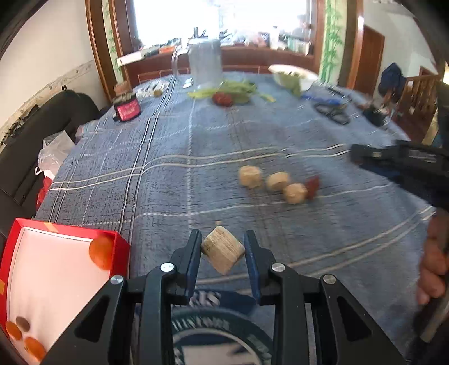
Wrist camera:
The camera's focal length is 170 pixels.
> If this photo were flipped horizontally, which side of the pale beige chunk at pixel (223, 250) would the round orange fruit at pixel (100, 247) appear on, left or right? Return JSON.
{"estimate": "right"}
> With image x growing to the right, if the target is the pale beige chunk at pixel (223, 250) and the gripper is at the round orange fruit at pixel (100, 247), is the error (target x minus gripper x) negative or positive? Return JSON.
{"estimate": "positive"}
